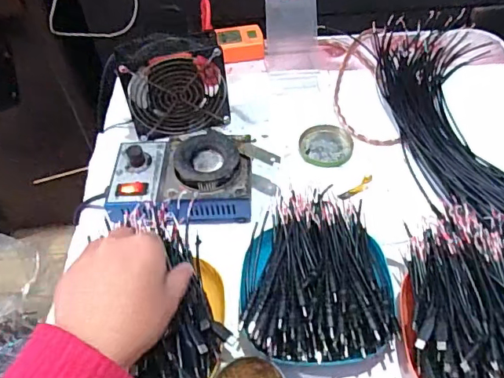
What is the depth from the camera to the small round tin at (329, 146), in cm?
60.7
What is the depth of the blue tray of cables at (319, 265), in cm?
45.7
